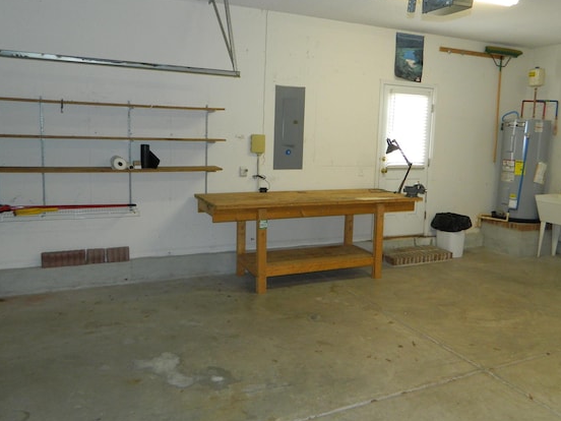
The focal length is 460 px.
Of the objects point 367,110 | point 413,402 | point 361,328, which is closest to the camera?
point 413,402

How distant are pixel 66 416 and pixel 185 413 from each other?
2.01 feet

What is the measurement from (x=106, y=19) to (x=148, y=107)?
2.82ft

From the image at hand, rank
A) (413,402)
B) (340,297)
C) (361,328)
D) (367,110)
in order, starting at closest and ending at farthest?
1. (413,402)
2. (361,328)
3. (340,297)
4. (367,110)

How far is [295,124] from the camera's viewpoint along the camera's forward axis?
16.7 feet

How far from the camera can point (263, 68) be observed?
485cm

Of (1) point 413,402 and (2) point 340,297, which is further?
(2) point 340,297

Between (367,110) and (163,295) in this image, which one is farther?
(367,110)

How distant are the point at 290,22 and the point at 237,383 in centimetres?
371

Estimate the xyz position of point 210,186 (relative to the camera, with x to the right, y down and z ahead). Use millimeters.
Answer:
(-722, -250, 4803)

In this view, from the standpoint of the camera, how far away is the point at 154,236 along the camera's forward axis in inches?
184

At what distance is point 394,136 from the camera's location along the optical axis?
5.66 m

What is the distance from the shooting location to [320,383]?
283 cm

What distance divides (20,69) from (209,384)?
10.3ft

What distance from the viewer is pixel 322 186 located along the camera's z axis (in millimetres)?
5337

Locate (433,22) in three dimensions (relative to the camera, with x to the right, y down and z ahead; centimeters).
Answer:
(173, -212, 512)

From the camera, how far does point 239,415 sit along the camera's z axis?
2.51 metres

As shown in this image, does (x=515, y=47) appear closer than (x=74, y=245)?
No

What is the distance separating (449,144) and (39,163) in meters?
4.80

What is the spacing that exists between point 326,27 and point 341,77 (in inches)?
22.5

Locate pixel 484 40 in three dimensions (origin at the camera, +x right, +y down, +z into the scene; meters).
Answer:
(2.67, -2.23, 5.92)

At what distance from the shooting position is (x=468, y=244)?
625cm

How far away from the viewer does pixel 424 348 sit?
3.32 meters
